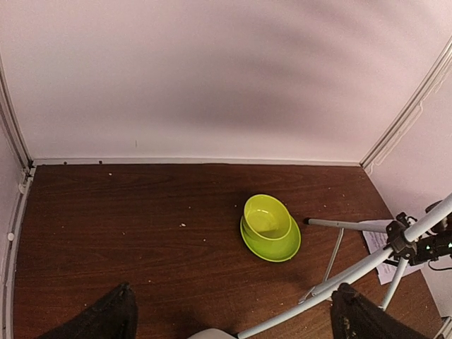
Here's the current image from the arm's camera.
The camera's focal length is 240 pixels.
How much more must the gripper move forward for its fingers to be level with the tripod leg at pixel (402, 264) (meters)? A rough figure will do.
0.14 m.
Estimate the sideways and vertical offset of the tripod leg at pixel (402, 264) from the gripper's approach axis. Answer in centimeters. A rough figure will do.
Right: 25 cm; down: 15 cm.
